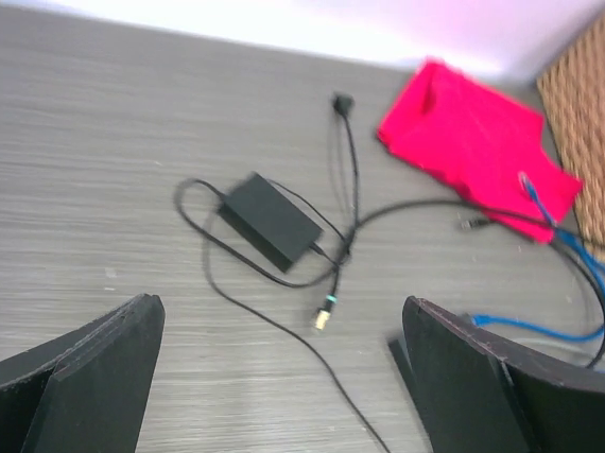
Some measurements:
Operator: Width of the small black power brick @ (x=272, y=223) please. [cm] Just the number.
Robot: 6.3
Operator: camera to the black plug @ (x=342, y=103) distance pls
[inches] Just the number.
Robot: 22.7
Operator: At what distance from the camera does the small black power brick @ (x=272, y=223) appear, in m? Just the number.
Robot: 0.453
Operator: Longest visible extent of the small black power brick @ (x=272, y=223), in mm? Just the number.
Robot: 104
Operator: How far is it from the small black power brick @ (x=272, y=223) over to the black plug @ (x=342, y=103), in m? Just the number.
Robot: 0.234
